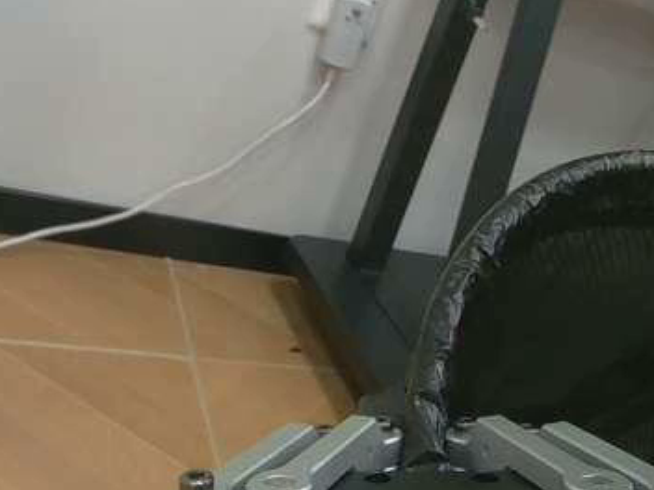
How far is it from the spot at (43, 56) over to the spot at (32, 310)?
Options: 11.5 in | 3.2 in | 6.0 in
11.5 in

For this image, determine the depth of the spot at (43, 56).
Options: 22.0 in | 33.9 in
33.9 in

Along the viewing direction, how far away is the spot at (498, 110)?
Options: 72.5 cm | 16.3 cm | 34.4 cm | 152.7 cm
72.5 cm

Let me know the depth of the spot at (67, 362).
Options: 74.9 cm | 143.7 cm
74.9 cm

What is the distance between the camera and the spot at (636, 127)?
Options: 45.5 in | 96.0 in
45.5 in

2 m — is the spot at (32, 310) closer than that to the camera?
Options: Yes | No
Yes

